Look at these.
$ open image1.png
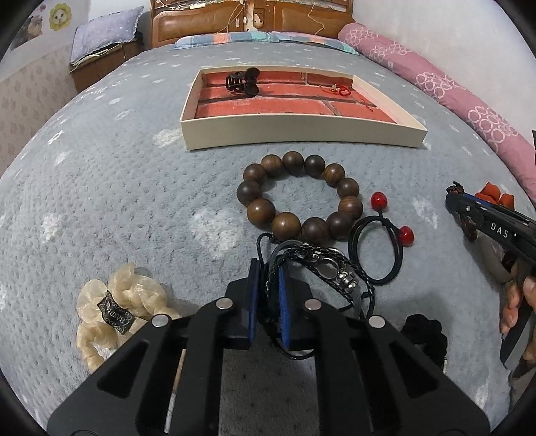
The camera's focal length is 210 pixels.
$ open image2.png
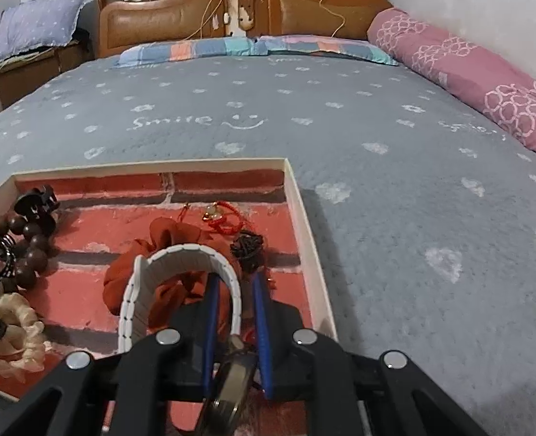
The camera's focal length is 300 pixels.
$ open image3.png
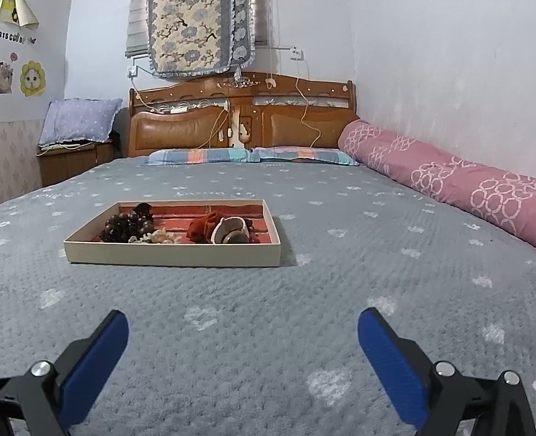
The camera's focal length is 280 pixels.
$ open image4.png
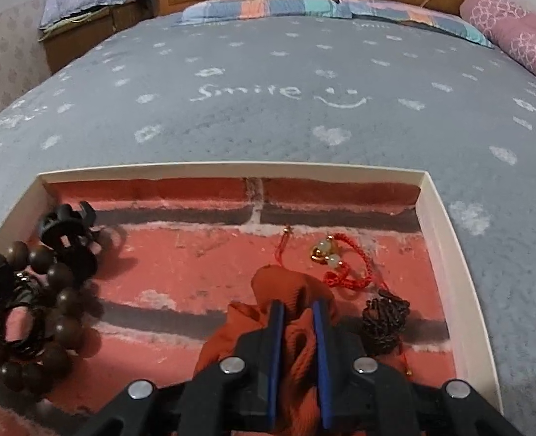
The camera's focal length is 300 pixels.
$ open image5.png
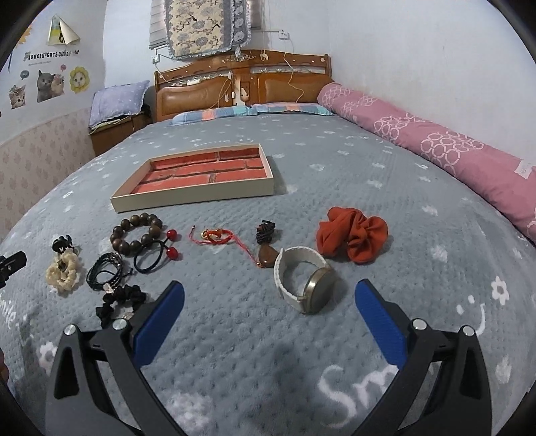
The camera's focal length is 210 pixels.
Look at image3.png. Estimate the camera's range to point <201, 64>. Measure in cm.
By my estimate, point <201, 64> is 186.1 centimetres from the camera.
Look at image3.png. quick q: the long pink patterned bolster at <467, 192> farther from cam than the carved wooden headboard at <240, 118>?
No
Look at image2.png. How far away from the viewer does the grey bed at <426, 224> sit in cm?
The z-distance from the camera to the grey bed at <426, 224> is 26.1 centimetres.
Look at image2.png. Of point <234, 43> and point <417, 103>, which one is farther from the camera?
Of point <417, 103> and point <234, 43>, the one farther from the camera is point <234, 43>.
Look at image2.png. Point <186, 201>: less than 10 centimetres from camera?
No
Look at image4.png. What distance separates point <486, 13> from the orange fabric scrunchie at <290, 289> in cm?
Measured point to point, point <486, 13> and the orange fabric scrunchie at <290, 289> are 145.0 centimetres apart.
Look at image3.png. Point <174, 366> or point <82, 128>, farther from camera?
Of point <174, 366> and point <82, 128>, the one with the larger depth is point <82, 128>.
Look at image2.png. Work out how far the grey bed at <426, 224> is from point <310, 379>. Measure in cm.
As the crow flies, the grey bed at <426, 224> to point <310, 379> is 24.5 centimetres.
